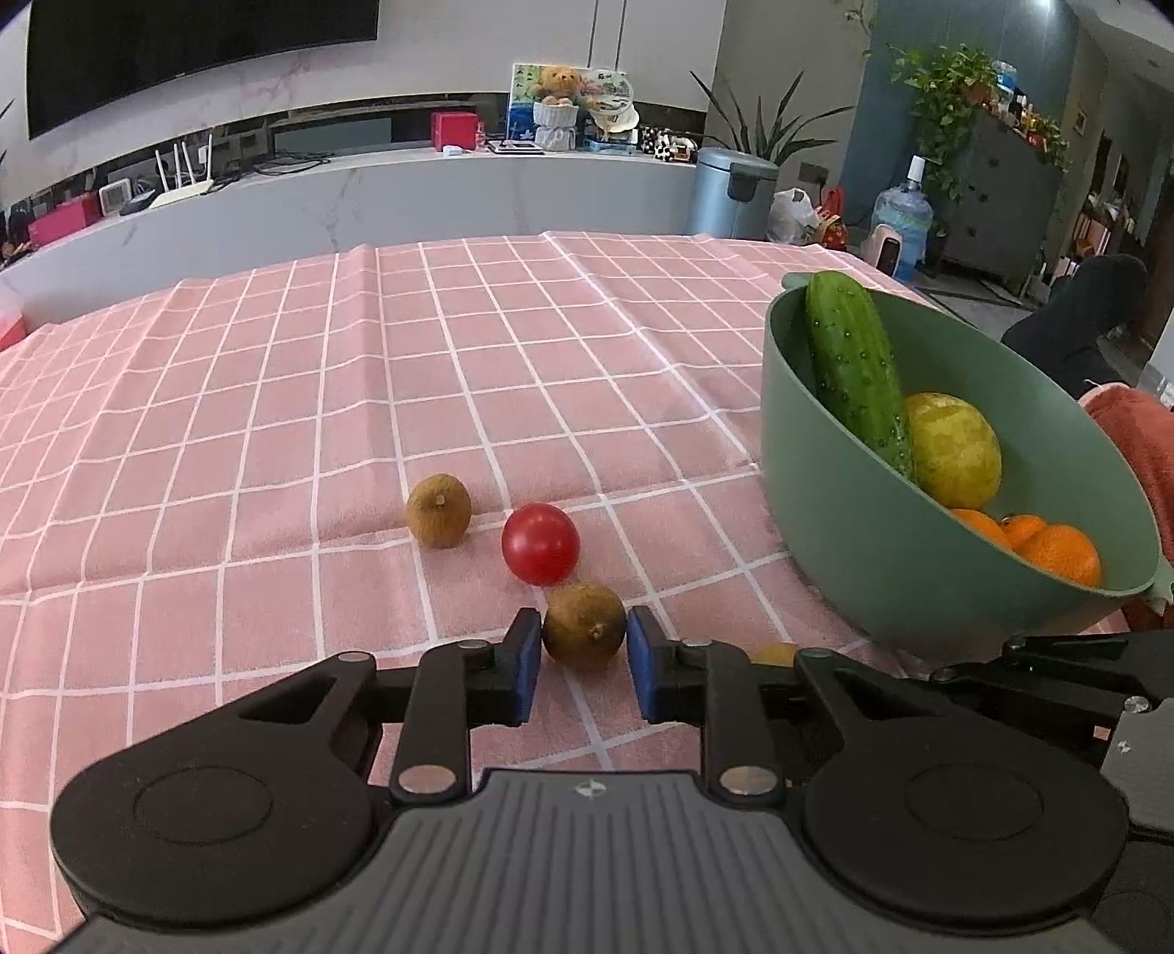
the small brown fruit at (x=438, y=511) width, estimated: 1in
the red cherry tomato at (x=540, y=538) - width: 1in
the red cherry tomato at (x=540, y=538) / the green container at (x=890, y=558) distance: 4in
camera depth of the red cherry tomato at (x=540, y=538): 7in
